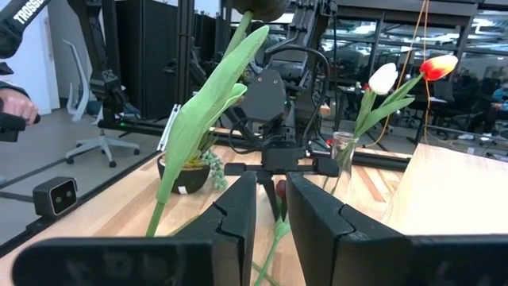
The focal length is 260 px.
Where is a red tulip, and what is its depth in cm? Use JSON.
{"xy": [438, 66], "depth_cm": 37.1}
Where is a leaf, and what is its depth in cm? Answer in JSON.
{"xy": [383, 111], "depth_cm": 40.7}
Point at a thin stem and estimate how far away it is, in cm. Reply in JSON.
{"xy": [248, 16], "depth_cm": 14.2}
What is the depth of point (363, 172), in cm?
67.7
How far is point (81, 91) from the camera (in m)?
2.333
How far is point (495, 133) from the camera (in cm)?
373.2
